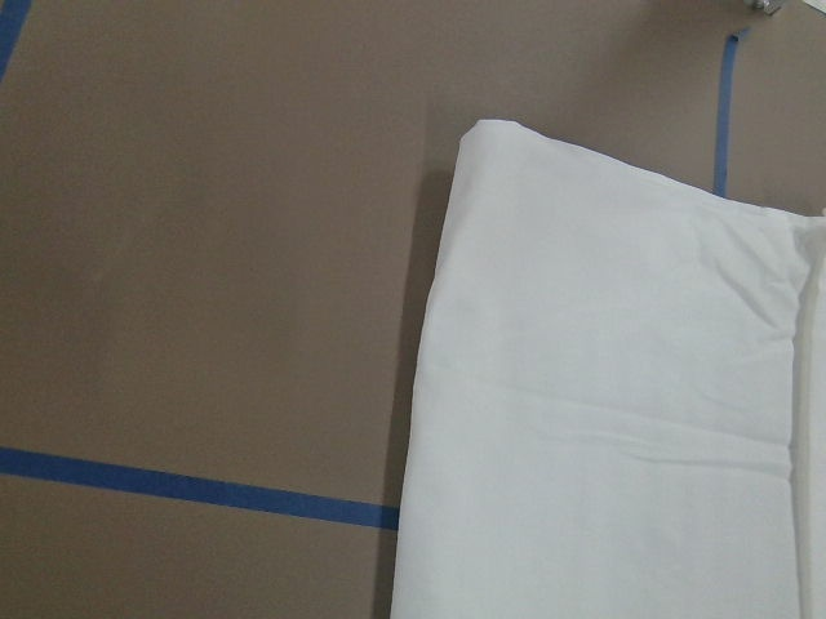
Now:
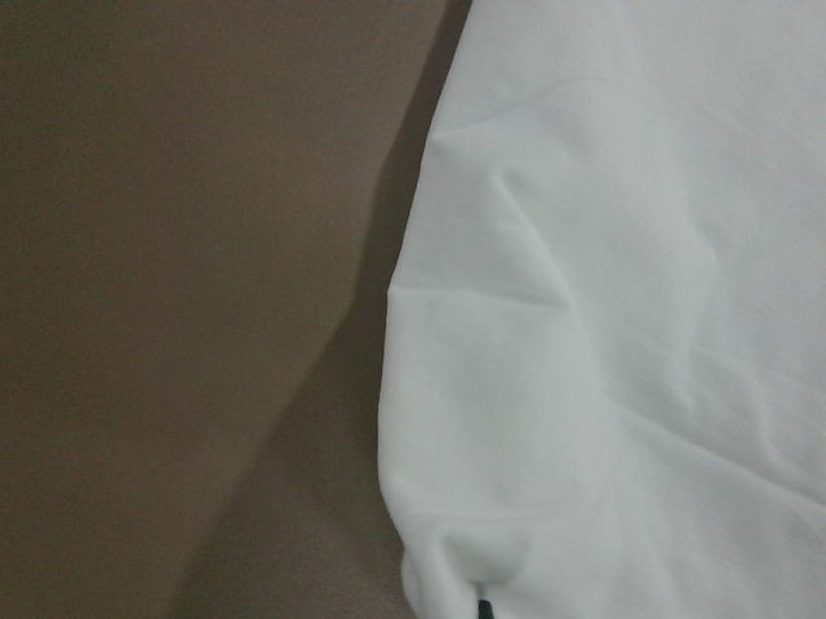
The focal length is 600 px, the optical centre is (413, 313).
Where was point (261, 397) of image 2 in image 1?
out of view
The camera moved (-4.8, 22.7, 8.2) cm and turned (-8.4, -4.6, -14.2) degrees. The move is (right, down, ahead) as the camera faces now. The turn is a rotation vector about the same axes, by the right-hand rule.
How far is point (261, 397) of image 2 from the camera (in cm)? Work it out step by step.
In image 1: out of view, so can't triangulate
Depth ≈ 19.1 cm
